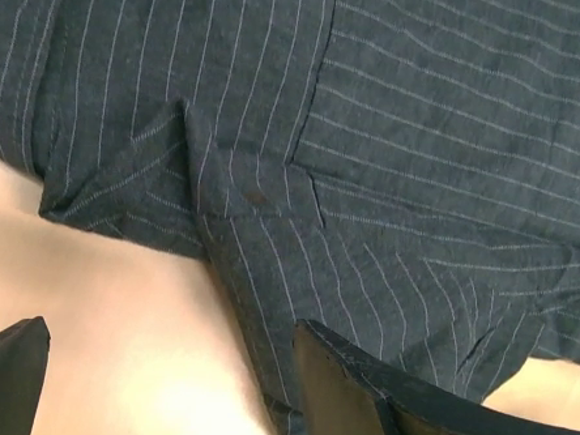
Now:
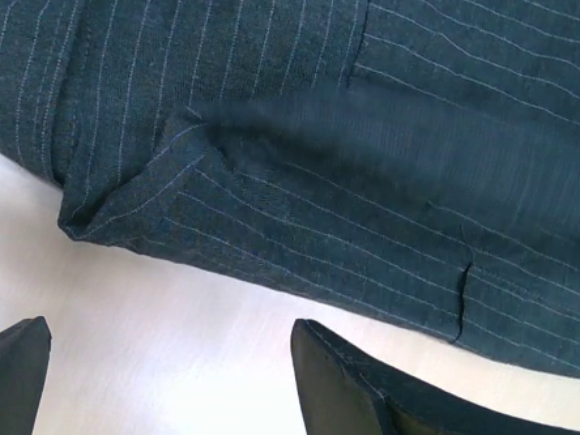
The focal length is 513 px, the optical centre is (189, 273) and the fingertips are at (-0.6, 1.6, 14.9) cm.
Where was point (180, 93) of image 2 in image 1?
[157, 88]
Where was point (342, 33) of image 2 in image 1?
[311, 30]
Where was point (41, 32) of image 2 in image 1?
[19, 29]
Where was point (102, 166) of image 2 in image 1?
[81, 159]
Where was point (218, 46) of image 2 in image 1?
[192, 43]
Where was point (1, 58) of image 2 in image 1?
out of view
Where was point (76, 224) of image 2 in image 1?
[57, 210]
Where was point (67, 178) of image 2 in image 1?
[47, 171]
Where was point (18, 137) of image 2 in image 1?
out of view
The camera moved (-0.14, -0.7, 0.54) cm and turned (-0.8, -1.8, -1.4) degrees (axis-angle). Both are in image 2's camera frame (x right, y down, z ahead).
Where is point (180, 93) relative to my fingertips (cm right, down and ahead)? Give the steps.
Same point in image 1: (157, 88)
Lens distortion: small, but there's too little parallax to triangulate reliably
Estimated depth: about 19.0 cm
Right of the camera = (x - centre x) * depth / focal length = (180 - 189) * 19.0 / 513 = -0.3 cm
Down from the camera = (y - centre y) * depth / focal length = (93 - 273) * 19.0 / 513 = -6.7 cm
From the fingertips = (right, down, depth) - fingertips = (-0.3, -6.7, 19.0) - (-0.6, 1.6, 14.9) = (0.3, -8.3, 4.1) cm
Between the fingers? no
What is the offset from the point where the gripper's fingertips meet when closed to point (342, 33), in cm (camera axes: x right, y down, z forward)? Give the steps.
Same point in image 1: (311, 30)
Lens distortion: small
Corrected for the turn = (311, 30) rotated by (0.8, 1.8, 1.4) degrees = (335, 22)
Parallax in y = 22 - 33 = -11 px
Pixels from centre = 22 - 273 = -251 px
Depth = (focal length * move down - pixels from centre * move ahead) / parallax = (513 * (-0.7) - (-251) * 0.54) / (-11) = (-359.1 - (-135.54)) / (-11) = -223.56 / (-11) = 20.3 cm
Right of the camera = (x - centre x) * depth / focal length = (342 - 189) * 20.3 / 513 = 6.1 cm
Down from the camera = (y - centre y) * depth / focal length = (33 - 273) * 20.3 / 513 = -9.5 cm
From the fingertips = (right, down, depth) - fingertips = (6.1, -9.5, 20.3) - (-0.6, 1.6, 14.9) = (6.7, -11.1, 5.4) cm
Between the fingers? no
